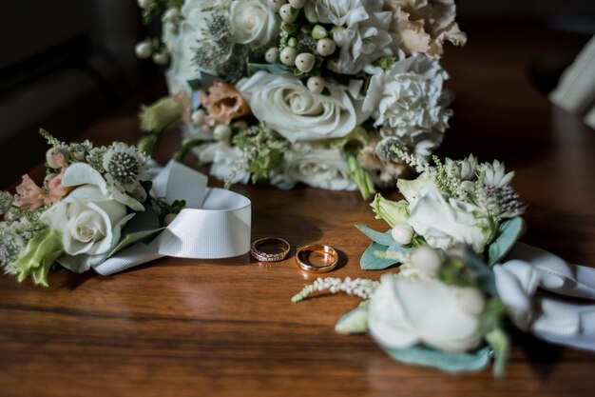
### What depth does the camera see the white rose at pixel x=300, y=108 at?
0.499 metres

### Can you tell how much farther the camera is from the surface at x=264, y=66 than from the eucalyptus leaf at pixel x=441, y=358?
0.127 metres

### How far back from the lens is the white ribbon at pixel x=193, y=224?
0.441 metres

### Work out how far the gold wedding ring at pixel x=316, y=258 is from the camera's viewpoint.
0.456 metres

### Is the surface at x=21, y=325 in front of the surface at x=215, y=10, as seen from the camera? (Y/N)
Y

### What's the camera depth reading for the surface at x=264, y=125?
0.517 metres

